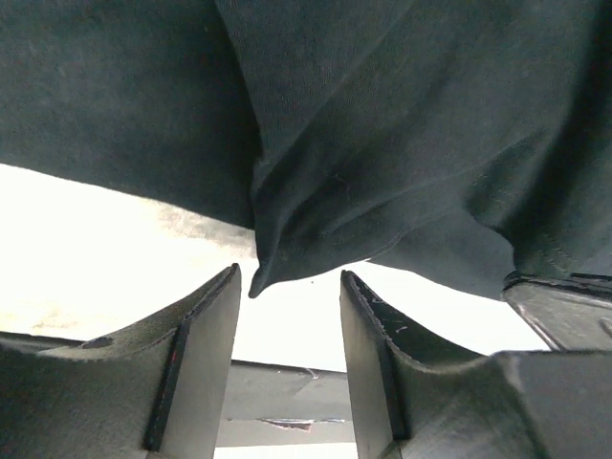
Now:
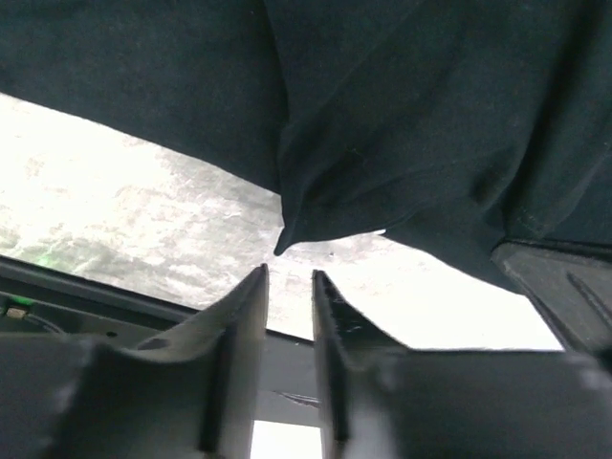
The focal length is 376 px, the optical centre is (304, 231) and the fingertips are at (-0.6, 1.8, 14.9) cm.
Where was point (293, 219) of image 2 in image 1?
[269, 259]
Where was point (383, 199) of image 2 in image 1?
[369, 226]
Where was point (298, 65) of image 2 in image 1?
[270, 90]
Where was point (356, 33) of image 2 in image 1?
[339, 47]
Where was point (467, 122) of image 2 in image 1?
[461, 140]
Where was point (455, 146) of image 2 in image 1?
[447, 165]
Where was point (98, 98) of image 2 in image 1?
[15, 139]
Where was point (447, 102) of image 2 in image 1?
[439, 119]
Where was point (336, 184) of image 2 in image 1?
[316, 215]
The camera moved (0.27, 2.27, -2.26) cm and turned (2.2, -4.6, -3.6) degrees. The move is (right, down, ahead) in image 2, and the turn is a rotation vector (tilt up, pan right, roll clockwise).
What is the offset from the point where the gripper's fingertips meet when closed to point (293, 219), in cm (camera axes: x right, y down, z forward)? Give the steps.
In image 1: (269, 259)
Lens distortion: small
Corrected for the turn = (269, 259) rotated by (-2.2, 4.6, 3.6) degrees = (297, 272)
Shift in y = 272 - 219 = 53 px
Pixels from centre = 272 - 231 = 41 px
Depth = (focal length · move down - pixels from centre · move ahead) / shift = (376 · 2.27 - 41 · (-2.26)) / 53 = (853.52 - (-92.66)) / 53 = 946.18 / 53 = 17.9 cm
Right of the camera = (x - centre x) · depth / focal length = (293 - 304) · 17.9 / 376 = -0.5 cm
Down from the camera = (y - centre y) · depth / focal length = (219 - 231) · 17.9 / 376 = -0.6 cm
Offset = (right, down, depth) - fingertips = (-0.5, -0.6, 17.9) - (-0.6, 1.8, 14.9) = (0.1, -2.4, 3.0) cm
Between the fingers? no
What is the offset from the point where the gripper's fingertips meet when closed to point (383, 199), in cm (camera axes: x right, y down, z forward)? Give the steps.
In image 1: (369, 226)
Lens distortion: small
Corrected for the turn = (369, 226) rotated by (-2.2, 4.6, 3.6) degrees = (400, 246)
Shift in y = 246 - 199 = 47 px
Pixels from centre = 246 - 231 = 15 px
Depth = (focal length · move down - pixels from centre · move ahead) / shift = (376 · 2.27 - 15 · (-2.26)) / 47 = (853.52 - (-33.9)) / 47 = 887.42 / 47 = 18.9 cm
Right of the camera = (x - centre x) · depth / focal length = (383 - 304) · 18.9 / 376 = 4.0 cm
Down from the camera = (y - centre y) · depth / focal length = (199 - 231) · 18.9 / 376 = -1.6 cm
Offset = (right, down, depth) - fingertips = (4.0, -1.6, 18.9) - (-0.6, 1.8, 14.9) = (4.6, -3.4, 4.0) cm
Between the fingers? no
